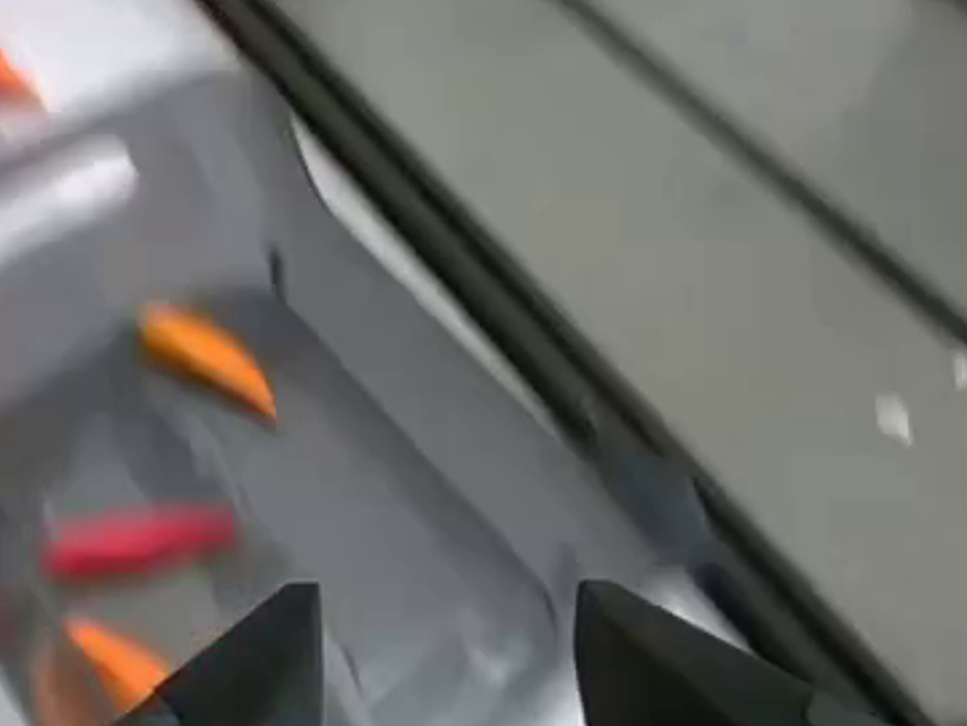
How far do the arm's fingertips sit from the red pepper at column 121, row 545 in inches? Reply in plain English.
=> The gap between the jaw tips and the red pepper at column 121, row 545 is about 6.6 inches.
